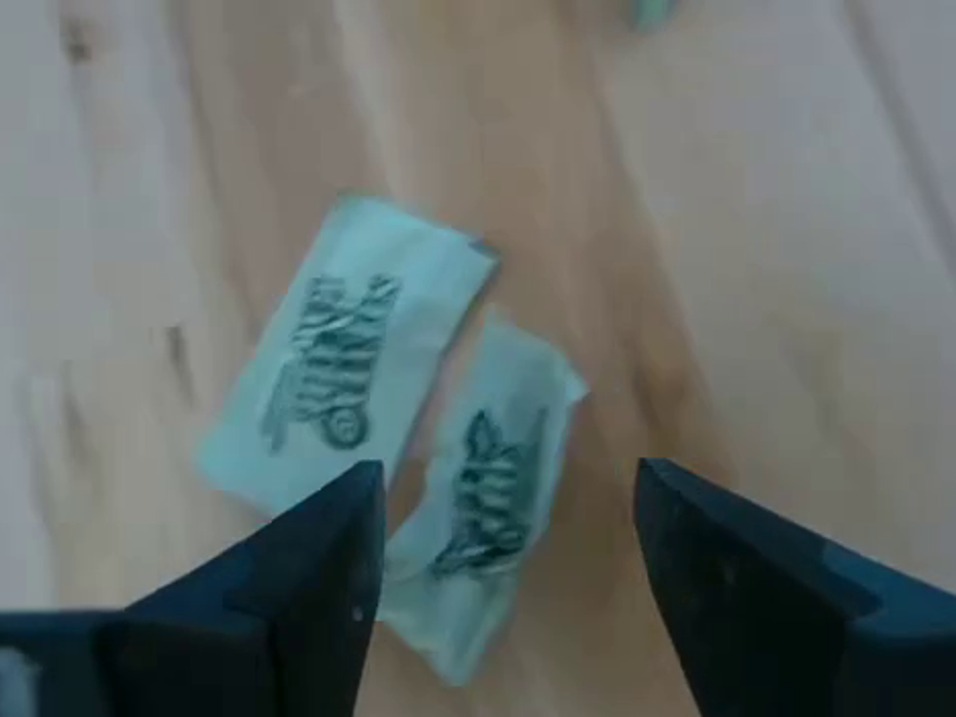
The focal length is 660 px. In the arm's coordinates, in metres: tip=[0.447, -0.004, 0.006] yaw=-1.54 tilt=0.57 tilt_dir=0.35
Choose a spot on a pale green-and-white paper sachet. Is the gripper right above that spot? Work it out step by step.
Pale green-and-white paper sachet: at (489, 487)
Where the gripper would land: (521, 490)
Offset right in the picture ≈ -0.006 m
Offset up in the picture ≈ 0.001 m
Picture right, in the arm's axes = (cos(yaw), sin(yaw)) = (cos(-1.54), sin(-1.54)) = (0.031, -1.000)
Picture up, in the arm's axes = (-sin(yaw), cos(yaw)) = (1.000, 0.031)
Move = offset right · picture right + offset up · picture up = -0.006 · (0.031, -1.000) + 0.001 · (1.000, 0.031) = (0.001, 0.006) m
Target = tip + move = (0.447, -0.004) + (0.001, 0.006) = (0.448, 0.002) m
Distance to move = √(0.001² + 0.006²) = 0.006 m
Lined up (within 0.02 m)? 0.006 < 0.02, so yes
